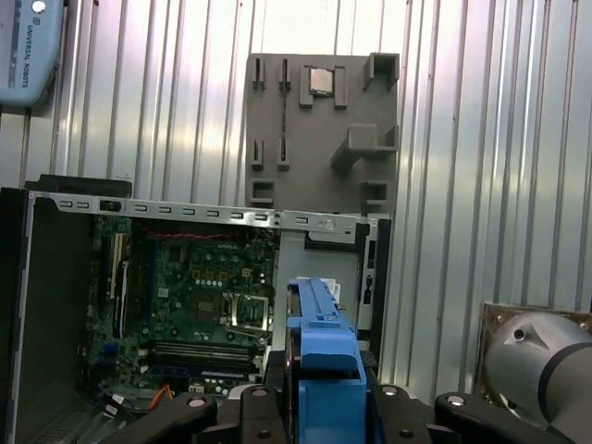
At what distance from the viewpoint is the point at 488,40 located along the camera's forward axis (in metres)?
0.52

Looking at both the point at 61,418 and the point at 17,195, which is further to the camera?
the point at 61,418

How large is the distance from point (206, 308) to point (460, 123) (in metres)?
0.44

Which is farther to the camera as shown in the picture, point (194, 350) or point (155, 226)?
point (194, 350)

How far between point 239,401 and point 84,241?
0.43m

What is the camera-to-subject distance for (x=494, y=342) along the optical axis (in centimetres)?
49.9

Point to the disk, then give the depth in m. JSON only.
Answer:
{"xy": [323, 333], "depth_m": 0.134}

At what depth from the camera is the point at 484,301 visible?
0.52m

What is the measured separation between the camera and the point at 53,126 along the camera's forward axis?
1.668ft

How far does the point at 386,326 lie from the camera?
516mm

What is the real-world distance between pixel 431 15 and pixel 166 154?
42.6cm

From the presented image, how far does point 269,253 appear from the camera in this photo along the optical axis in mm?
496

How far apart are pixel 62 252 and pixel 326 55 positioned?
41.7 cm

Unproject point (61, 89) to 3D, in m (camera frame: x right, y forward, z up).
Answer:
(-0.327, 0.508, 0.194)

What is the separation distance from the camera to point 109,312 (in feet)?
1.61

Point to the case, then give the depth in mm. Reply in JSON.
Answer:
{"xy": [185, 212], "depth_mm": 336}

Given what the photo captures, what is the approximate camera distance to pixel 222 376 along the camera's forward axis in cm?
47.7

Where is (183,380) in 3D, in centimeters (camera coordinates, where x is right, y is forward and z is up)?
(-14.6, 48.0, -20.2)

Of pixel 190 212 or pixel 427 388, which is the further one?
pixel 427 388
